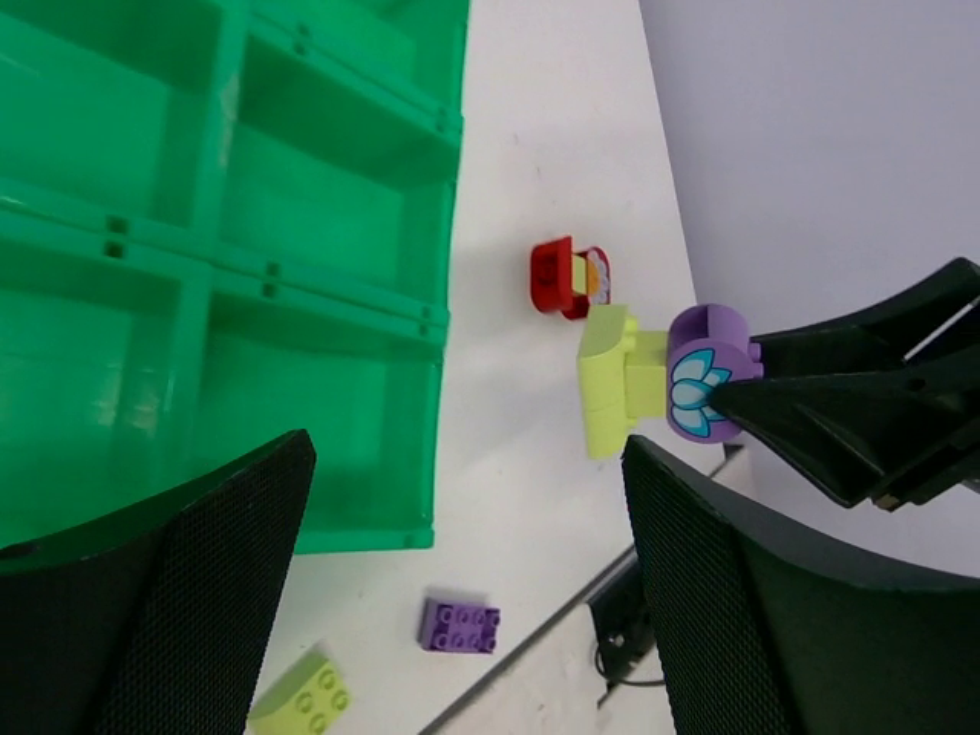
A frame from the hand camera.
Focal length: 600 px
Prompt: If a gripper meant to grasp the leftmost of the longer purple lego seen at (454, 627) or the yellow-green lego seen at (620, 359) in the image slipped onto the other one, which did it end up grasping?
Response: The yellow-green lego

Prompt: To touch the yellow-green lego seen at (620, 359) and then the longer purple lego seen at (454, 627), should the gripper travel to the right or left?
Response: Left

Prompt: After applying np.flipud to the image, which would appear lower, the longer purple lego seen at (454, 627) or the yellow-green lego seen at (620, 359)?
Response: The yellow-green lego

